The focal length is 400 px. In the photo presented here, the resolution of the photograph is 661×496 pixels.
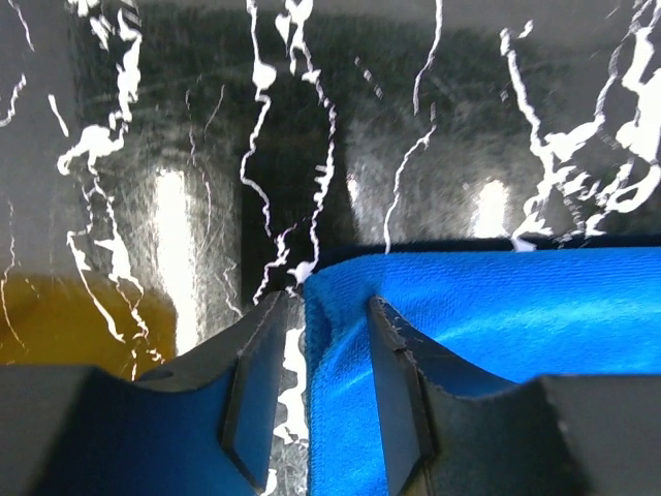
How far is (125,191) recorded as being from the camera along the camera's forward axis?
132 millimetres

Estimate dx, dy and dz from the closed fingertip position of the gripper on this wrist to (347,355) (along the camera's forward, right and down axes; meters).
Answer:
(0.005, 0.008, 0.021)

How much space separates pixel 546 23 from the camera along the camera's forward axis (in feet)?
0.43

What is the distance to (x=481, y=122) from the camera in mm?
141

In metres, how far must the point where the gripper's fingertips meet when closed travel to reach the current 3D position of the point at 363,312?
0.01

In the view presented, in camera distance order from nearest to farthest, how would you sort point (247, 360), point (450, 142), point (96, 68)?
1. point (247, 360)
2. point (96, 68)
3. point (450, 142)

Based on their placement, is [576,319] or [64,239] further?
[576,319]

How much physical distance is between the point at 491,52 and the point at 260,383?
0.13 metres

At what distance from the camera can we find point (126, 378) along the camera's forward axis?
0.512ft

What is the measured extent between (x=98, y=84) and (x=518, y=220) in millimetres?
152

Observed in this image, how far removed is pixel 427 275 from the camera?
15.0cm

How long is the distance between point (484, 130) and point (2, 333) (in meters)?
0.19

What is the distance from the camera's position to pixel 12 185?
12.7 centimetres

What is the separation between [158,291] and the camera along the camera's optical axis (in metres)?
0.15

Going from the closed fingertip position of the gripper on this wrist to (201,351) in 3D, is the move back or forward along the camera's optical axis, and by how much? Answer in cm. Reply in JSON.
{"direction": "back", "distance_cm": 6.1}

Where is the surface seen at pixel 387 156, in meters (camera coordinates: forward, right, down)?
(0.140, 0.019, -0.033)

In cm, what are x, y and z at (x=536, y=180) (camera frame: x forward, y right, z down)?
(15.1, 7.7, -2.7)

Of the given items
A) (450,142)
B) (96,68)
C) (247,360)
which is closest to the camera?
(247,360)

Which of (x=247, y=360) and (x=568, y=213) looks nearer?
(x=247, y=360)

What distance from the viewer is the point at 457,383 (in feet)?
0.23

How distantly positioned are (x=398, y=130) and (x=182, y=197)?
0.08 m

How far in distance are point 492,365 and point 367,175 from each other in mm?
98

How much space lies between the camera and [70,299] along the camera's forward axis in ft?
0.47

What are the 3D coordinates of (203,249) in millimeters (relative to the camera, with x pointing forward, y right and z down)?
(143, -45, -1)

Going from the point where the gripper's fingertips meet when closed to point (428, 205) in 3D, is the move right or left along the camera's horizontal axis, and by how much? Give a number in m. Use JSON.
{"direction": "right", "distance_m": 0.037}

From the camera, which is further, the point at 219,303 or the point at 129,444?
the point at 219,303

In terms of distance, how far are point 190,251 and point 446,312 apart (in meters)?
0.10
